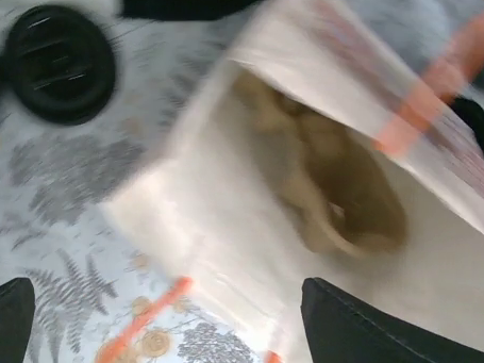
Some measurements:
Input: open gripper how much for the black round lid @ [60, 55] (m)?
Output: approximately 0.085 m
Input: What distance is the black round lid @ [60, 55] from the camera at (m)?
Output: approximately 0.331 m
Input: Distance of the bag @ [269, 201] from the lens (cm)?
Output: approximately 35.6 cm
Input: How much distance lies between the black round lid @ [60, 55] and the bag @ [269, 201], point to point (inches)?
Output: approximately 7.5 in
